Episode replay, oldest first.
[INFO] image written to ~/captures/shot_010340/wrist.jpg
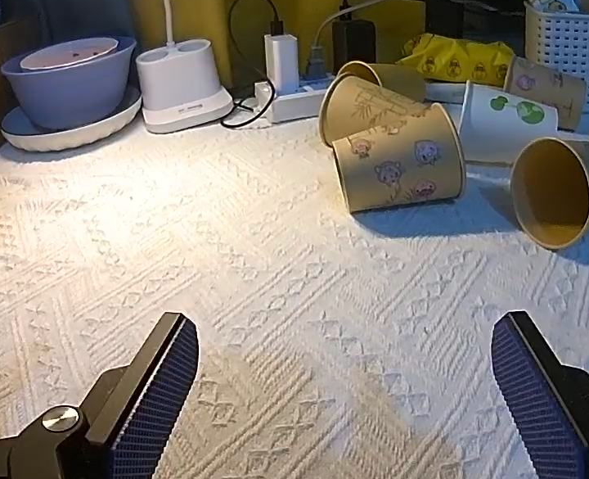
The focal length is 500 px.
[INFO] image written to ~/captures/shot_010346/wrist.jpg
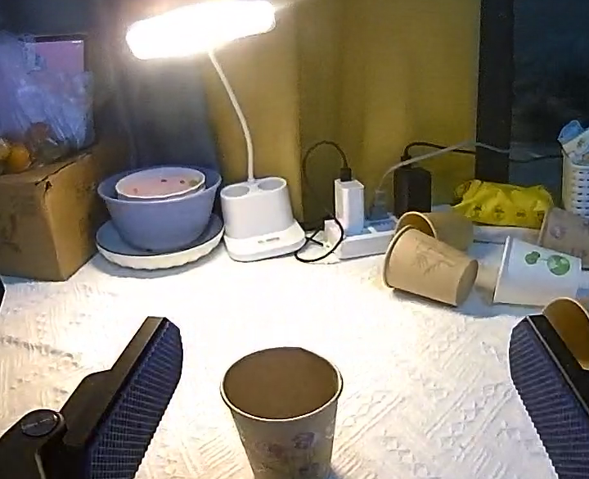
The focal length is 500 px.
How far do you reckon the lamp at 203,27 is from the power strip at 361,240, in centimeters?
About 31.1 centimetres.
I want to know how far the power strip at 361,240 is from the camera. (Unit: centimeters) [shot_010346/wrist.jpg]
About 61.4 centimetres.
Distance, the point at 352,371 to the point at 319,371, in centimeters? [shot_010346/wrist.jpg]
About 11.7 centimetres.
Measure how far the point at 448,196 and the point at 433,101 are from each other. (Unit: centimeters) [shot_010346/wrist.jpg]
About 13.6 centimetres.
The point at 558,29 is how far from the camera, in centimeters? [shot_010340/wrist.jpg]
About 44.3 centimetres.
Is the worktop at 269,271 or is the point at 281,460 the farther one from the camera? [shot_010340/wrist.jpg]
The worktop at 269,271.
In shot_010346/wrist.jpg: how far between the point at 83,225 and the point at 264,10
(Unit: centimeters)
About 35.6 centimetres.
